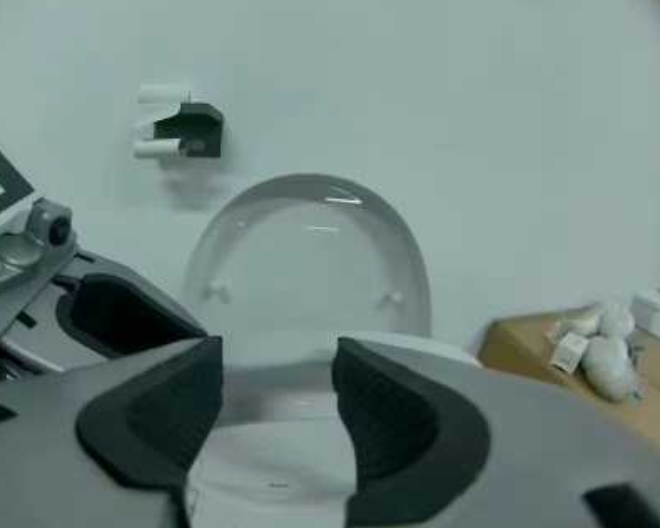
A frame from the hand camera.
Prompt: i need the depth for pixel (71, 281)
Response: 0.108 meters

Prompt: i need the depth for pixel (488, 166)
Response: 0.559 meters

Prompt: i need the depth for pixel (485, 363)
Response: 0.681 meters

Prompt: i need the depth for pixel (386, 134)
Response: 0.508 meters

